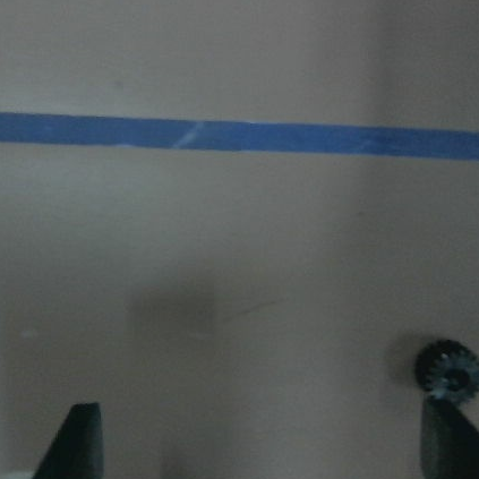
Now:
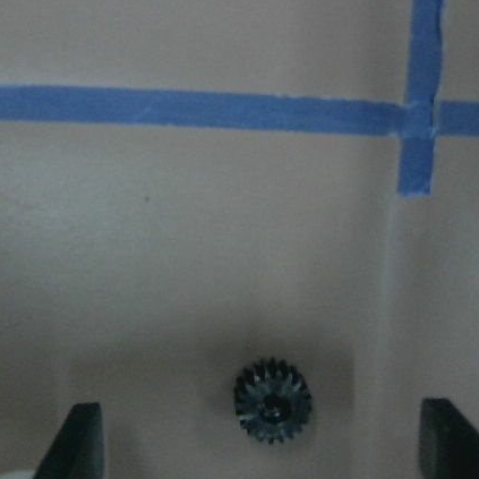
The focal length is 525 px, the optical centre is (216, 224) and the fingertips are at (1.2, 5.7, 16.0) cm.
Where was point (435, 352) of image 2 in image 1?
out of view
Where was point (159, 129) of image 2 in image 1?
[376, 158]
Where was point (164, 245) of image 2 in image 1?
[369, 249]
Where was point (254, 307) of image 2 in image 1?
[437, 299]
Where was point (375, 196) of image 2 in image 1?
out of view
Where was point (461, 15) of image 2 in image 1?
out of view
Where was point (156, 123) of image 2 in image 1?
[375, 153]
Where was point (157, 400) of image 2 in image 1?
[351, 371]
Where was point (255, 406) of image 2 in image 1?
[440, 377]
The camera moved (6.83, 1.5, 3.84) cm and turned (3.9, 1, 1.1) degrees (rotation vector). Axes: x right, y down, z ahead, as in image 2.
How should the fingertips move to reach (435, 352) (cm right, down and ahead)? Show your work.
In image 1: out of view, so can't triangulate
Estimated depth: about 15.9 cm
Right of the camera = (x - centre x) * depth / focal length = (435 - 216) * 15.9 / 525 = 6.6 cm
Down from the camera = (y - centre y) * depth / focal length = (352 - 224) * 15.9 / 525 = 3.9 cm
Offset = (right, down, depth) - fingertips = (6.6, 3.9, 15.9) - (1.2, 5.7, 16.0) = (5.4, -1.8, -0.1) cm
Between the fingers? no
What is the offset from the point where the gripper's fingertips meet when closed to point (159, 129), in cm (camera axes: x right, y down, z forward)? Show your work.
In image 1: (376, 158)
Lens distortion: small
With the camera's turn undone = (376, 158) rotated by (-3.9, -1, -1.1) degrees = (364, 191)
Shift in x = 364 - 159 = 205 px
Pixels from centre = 364 - 216 = 148 px
Depth = (focal length * move right - pixels from centre * move ahead) / shift = (525 * 6.83 - 148 * 3.84) / 205 = (3585.75 - 568.32) / 205 = 3017.43 / 205 = 14.7 cm
Right of the camera = (x - centre x) * depth / focal length = (159 - 216) * 14.7 / 525 = -1.6 cm
Down from the camera = (y - centre y) * depth / focal length = (129 - 224) * 14.7 / 525 = -2.7 cm
Offset = (right, down, depth) - fingertips = (-1.6, -2.7, 14.7) - (1.2, 5.7, 16.0) = (-2.8, -8.4, -1.3) cm
Between the fingers? no
